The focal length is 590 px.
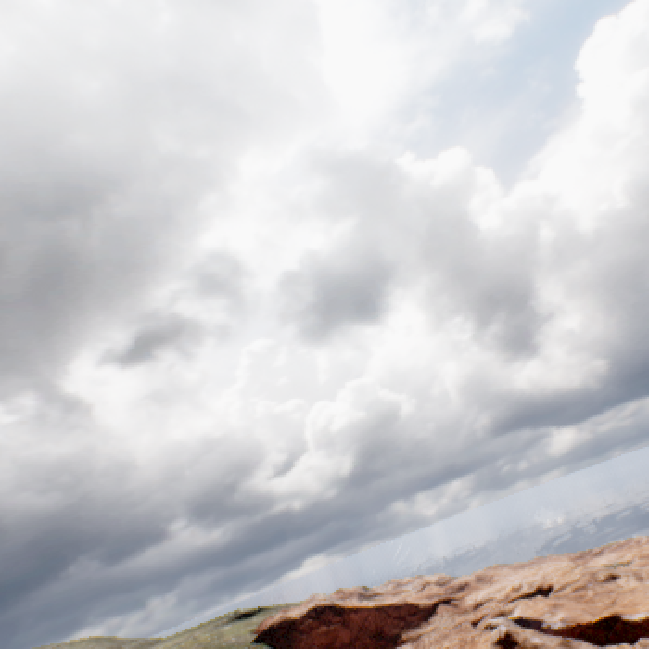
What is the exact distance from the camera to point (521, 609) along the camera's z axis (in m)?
68.2

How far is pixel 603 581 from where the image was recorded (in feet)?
239

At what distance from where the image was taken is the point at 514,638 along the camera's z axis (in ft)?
190

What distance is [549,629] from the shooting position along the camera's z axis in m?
63.3

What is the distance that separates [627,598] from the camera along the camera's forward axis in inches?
2632

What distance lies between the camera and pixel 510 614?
68.9m

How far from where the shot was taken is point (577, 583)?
7383 centimetres
